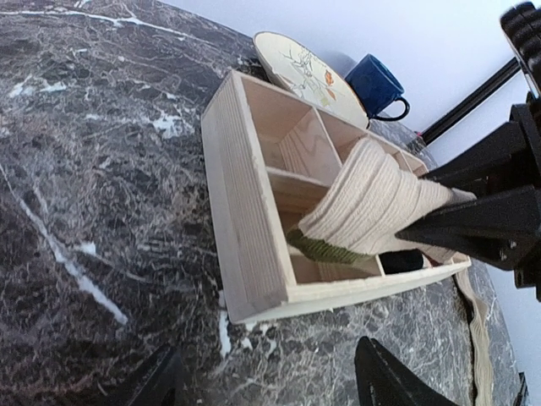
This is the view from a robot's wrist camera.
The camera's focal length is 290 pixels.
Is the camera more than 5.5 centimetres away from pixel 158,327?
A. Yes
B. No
A
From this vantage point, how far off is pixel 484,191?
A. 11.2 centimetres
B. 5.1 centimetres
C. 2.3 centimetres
A
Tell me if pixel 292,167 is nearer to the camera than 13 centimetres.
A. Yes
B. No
B
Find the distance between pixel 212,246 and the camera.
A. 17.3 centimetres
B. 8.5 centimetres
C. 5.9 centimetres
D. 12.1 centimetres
A
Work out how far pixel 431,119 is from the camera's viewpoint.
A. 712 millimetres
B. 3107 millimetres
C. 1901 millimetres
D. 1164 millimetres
A
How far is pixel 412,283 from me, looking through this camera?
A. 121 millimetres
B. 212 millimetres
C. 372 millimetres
B
